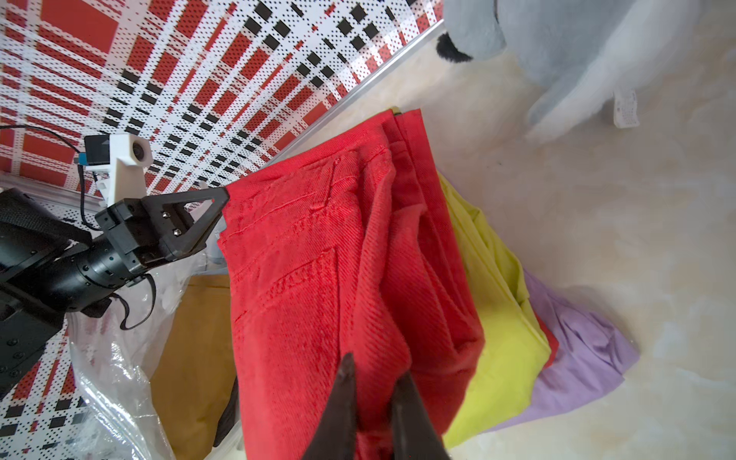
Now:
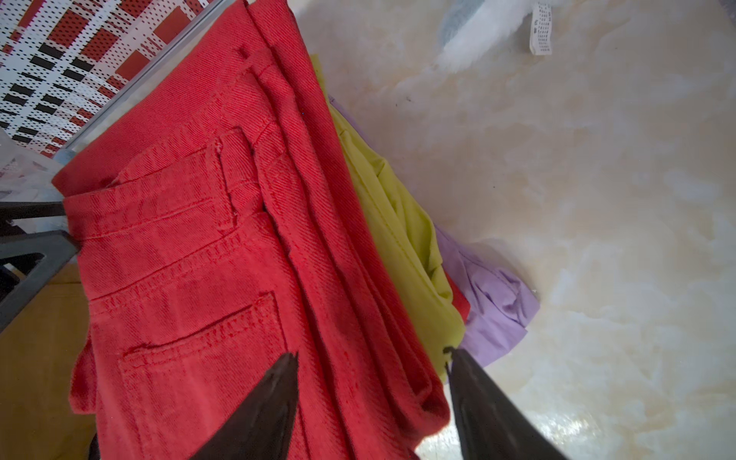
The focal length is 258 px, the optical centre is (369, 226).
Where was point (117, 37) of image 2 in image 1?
[280, 123]
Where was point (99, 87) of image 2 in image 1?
[261, 155]
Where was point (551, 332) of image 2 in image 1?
[656, 388]
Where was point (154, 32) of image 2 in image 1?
[303, 119]
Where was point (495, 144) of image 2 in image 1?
[584, 201]
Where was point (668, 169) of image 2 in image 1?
out of view
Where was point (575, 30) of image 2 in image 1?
[665, 105]
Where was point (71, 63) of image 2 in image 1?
[251, 141]
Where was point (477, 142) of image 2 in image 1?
[565, 198]
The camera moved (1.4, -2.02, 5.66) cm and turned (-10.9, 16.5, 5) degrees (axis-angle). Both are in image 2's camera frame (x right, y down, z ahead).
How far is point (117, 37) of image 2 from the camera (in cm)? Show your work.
Same point in image 1: (280, 123)
Lens distortion: small, but non-square pixels can throw off triangulation
Estimated depth ≈ 40.9 cm
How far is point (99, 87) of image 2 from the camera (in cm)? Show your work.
Same point in image 1: (261, 155)
Lens distortion: small, but non-square pixels can throw off triangulation
Estimated depth ≈ 47.3 cm
